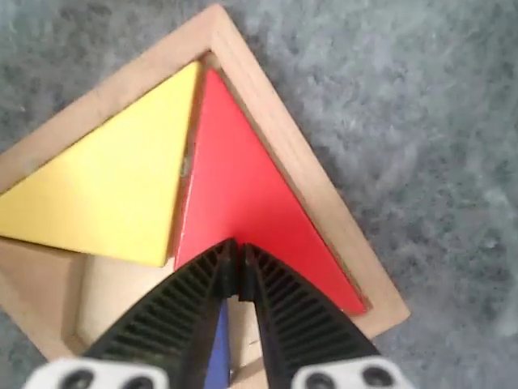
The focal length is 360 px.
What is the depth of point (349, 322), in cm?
9.1
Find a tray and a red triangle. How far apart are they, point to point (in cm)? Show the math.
Tray: at (299, 146), depth: about 12.1 cm
Red triangle: at (244, 195), depth: about 12.3 cm
Gap in the image plane: about 2.5 cm
Depth gap = 12.3 - 12.1 = 0.2 cm
Straight-line distance = sqrt(gap in the image plane^2 + depth gap^2) = sqrt(2.5^2 + 0.2^2) = 2.5 cm
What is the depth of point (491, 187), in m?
0.12
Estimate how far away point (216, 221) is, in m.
0.12
